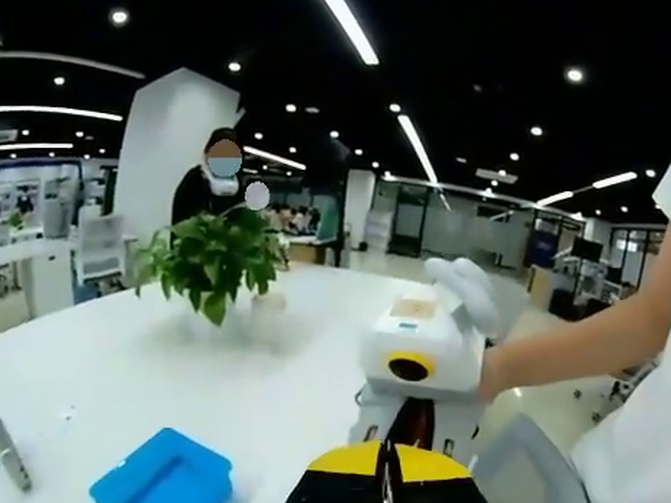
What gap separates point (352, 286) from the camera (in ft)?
4.65

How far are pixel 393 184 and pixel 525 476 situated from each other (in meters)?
5.52

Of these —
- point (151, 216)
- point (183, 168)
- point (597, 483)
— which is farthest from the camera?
point (183, 168)

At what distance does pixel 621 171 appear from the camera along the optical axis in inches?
115.87

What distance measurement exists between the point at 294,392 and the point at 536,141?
4291 millimetres

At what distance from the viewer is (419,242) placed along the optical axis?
5.31 m

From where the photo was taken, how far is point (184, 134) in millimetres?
2843

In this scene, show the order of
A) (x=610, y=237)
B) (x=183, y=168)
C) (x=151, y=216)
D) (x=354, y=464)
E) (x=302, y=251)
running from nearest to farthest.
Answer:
(x=354, y=464)
(x=302, y=251)
(x=151, y=216)
(x=183, y=168)
(x=610, y=237)

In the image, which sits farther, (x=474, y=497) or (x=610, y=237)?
(x=610, y=237)

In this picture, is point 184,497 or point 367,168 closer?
point 184,497

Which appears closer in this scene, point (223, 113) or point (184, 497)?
point (184, 497)

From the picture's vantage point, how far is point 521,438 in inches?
10.32

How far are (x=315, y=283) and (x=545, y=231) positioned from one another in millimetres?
4927

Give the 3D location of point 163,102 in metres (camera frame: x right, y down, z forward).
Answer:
(-1.804, -1.550, 2.495)

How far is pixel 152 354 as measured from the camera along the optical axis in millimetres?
592

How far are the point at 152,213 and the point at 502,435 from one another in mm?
3263

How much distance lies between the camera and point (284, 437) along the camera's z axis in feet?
1.35

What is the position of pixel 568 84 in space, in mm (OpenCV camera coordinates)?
(2047, -1713, 1955)

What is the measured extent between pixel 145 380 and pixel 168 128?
2.97 m

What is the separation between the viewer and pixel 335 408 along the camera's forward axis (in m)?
0.50

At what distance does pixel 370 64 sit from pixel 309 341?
2965 mm

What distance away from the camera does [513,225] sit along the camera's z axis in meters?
4.71

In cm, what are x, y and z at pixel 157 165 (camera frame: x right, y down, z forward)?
(-183.0, -91.0, 265.4)
